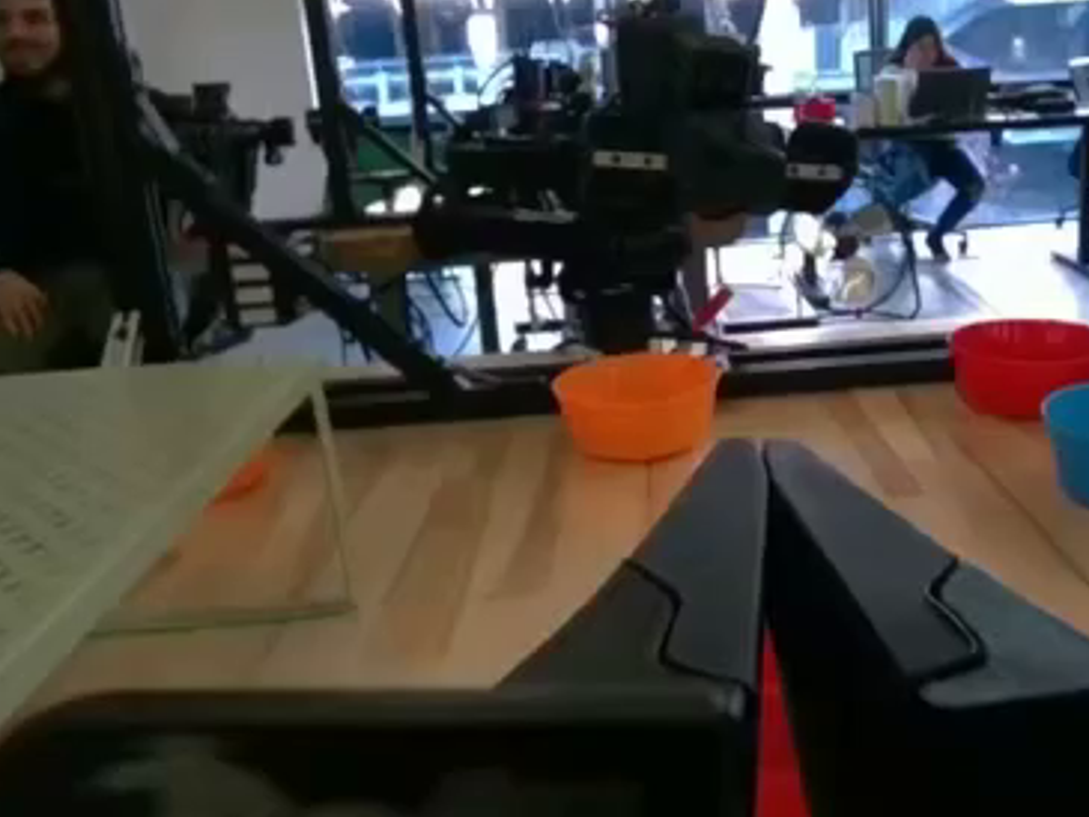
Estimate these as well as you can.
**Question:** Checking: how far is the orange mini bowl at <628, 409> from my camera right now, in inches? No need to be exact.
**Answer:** about 25 in

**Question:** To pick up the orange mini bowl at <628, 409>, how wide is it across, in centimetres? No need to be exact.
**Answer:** about 10 cm

